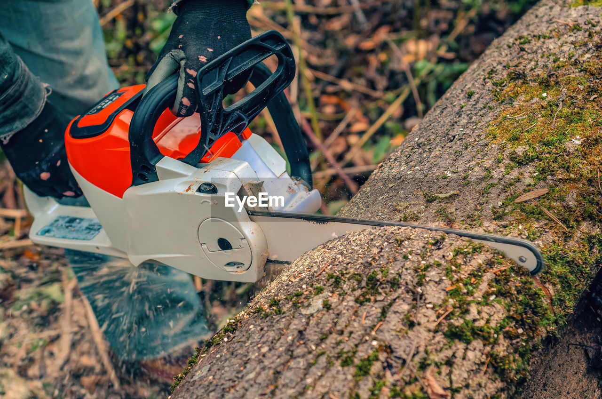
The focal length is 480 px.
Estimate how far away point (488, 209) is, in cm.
53.3
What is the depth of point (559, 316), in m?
0.48
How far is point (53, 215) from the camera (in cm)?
85.3
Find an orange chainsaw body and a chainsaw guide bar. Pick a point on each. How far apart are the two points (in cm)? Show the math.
Orange chainsaw body: at (112, 140), depth: about 58.9 cm
Chainsaw guide bar: at (339, 227), depth: about 55.1 cm
Difference across the image: about 29.6 cm
Depth difference = 58.9 - 55.1 = 3.8 cm
Distance = sqrt(difference across the image^2 + depth difference^2) = sqrt(29.6^2 + 3.8^2) = 29.8 cm
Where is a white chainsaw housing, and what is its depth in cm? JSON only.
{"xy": [178, 216], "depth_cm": 58.2}
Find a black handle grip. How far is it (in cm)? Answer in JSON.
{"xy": [227, 115], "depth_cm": 59.2}
